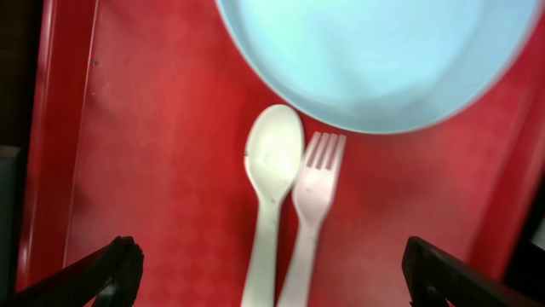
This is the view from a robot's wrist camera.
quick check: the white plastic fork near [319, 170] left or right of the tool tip right
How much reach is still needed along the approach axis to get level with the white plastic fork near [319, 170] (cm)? around 7.5 cm
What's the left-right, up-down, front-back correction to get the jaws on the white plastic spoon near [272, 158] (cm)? right: 0.1 cm / up: 0.0 cm / forward: 7.1 cm
